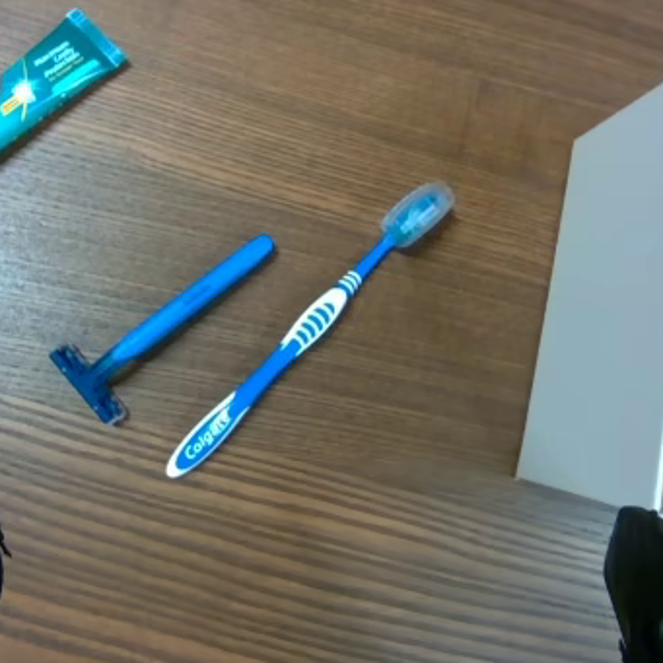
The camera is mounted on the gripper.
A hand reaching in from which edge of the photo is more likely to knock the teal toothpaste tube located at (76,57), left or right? left
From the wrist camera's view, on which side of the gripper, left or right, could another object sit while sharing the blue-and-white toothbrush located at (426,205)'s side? right
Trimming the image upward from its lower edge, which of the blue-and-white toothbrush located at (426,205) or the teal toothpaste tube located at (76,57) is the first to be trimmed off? the blue-and-white toothbrush
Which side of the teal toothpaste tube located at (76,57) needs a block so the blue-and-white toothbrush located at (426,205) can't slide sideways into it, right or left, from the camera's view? right
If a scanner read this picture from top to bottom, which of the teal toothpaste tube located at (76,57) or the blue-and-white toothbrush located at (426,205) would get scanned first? the teal toothpaste tube
